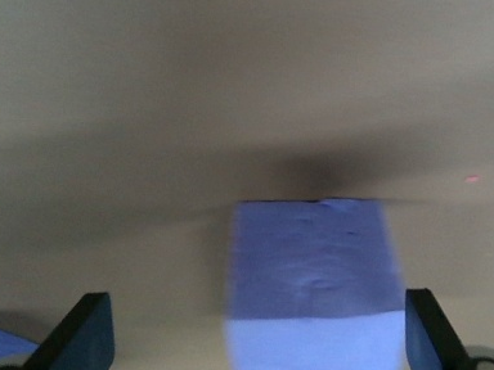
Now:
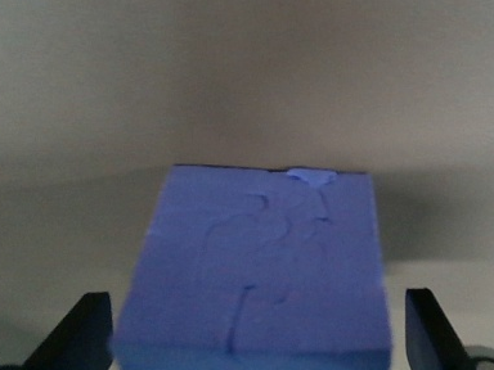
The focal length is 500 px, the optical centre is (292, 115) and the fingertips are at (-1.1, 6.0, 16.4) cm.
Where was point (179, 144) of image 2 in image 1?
[239, 187]
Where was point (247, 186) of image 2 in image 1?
[294, 214]
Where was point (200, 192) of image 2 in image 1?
[258, 221]
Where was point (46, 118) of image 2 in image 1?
[133, 177]
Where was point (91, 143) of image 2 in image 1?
[169, 192]
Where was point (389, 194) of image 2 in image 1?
[391, 214]
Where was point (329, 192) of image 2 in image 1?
[352, 214]
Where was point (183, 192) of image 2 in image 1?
[250, 220]
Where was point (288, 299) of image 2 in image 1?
[335, 285]
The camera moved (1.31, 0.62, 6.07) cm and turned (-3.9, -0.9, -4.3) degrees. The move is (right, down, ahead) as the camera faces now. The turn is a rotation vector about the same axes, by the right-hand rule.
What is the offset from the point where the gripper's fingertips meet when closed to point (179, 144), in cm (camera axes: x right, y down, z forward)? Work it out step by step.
Same point in image 1: (239, 187)
Lens distortion: small
Corrected for the turn = (239, 187) rotated by (3.9, 0.9, 4.3) degrees = (243, 149)
Disparity in x = 243 − 179 = 64 px
Pixels from centre = 243 − 292 = -49 px
Depth = (focal length × move right − pixels from centre × move ahead) / disparity = (500 × 1.31 − (-49) × 6.07) / 64 = (655 − (-297.43)) / 64 = 952.43 / 64 = 14.9 cm
Right of the camera = (x − centre x) × depth / focal length = (179 − 292) × 14.9 / 500 = -3.4 cm
Down from the camera = (y − centre y) × depth / focal length = (144 − 115) × 14.9 / 500 = 0.9 cm
Offset = (right, down, depth) − fingertips = (-3.4, 0.9, 14.9) − (-1.1, 6.0, 16.4) = (-2.3, -5.1, -1.5) cm
Between the fingers? no
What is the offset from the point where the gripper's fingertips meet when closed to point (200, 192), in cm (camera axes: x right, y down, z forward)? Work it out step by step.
Same point in image 1: (258, 221)
Lens distortion: small
Corrected for the turn = (258, 221) rotated by (3.9, 0.9, 4.3) degrees = (260, 183)
Disparity in x = 260 − 200 = 60 px
Pixels from centre = 260 − 292 = -32 px
Depth = (focal length × move right − pixels from centre × move ahead) / disparity = (500 × 1.31 − (-32) × 6.07) / 60 = (655 − (-194.24)) / 60 = 849.24 / 60 = 14.2 cm
Right of the camera = (x − centre x) × depth / focal length = (200 − 292) × 14.2 / 500 = -2.6 cm
Down from the camera = (y − centre y) × depth / focal length = (192 − 115) × 14.2 / 500 = 2.2 cm
Offset = (right, down, depth) − fingertips = (-2.6, 2.2, 14.2) − (-1.1, 6.0, 16.4) = (-1.5, -3.8, -2.2) cm
Between the fingers? no
